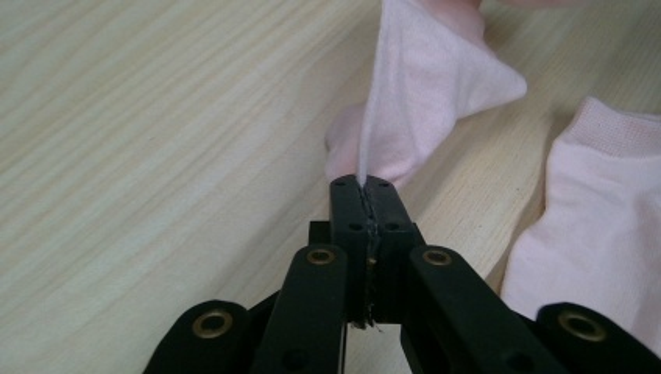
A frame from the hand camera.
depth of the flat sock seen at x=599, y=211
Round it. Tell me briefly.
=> Depth: 0.14 meters.
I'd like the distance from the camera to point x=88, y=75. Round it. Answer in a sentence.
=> It's 0.15 meters away.
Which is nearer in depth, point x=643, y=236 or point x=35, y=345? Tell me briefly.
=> Point x=35, y=345, I think.
